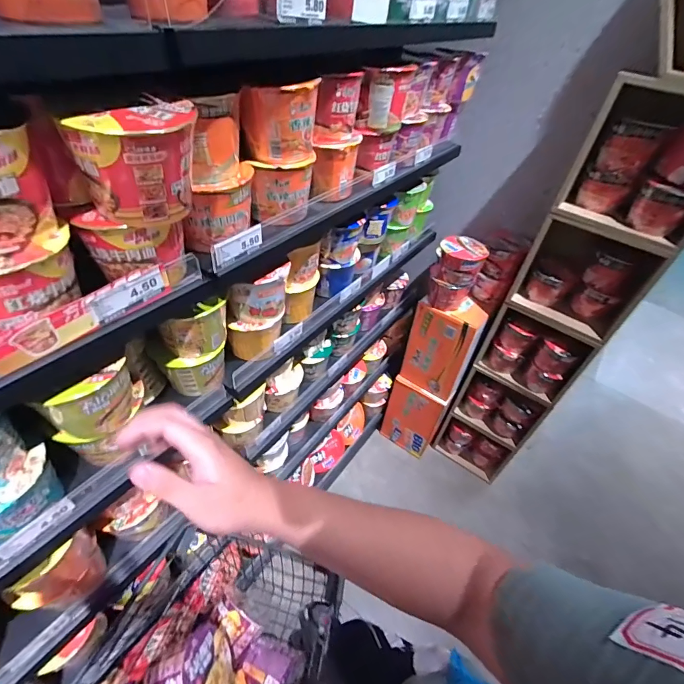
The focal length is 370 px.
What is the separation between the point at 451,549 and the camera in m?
0.390

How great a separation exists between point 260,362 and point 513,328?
0.860m

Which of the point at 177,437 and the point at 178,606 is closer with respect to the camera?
the point at 177,437

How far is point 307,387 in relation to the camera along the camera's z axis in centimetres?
109.8

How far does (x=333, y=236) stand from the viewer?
0.838 m

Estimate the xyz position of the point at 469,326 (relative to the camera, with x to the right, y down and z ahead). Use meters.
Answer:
(0.416, -0.051, 1.221)

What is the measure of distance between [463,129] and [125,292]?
1.202 meters

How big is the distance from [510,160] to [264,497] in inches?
48.32

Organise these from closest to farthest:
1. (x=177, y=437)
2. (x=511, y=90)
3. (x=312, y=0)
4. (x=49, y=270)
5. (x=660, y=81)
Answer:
(x=177, y=437), (x=49, y=270), (x=312, y=0), (x=660, y=81), (x=511, y=90)

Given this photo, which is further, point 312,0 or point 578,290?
point 578,290

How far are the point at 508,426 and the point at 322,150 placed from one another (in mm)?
1246

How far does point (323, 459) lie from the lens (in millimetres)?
1529

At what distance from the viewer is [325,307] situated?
3.036 ft

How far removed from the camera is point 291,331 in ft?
2.753

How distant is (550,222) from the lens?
38.28 inches

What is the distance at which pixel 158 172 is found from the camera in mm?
379

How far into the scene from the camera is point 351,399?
1.457 meters

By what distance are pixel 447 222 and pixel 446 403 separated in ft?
2.314

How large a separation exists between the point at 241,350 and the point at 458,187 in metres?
1.015

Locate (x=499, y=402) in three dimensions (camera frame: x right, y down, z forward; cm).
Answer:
(61.1, 23.5, 144.9)

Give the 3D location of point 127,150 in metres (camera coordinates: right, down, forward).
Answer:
(-0.201, -0.179, 0.349)

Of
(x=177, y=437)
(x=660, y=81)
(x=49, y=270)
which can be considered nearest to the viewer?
(x=177, y=437)

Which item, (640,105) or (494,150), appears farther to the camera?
(494,150)
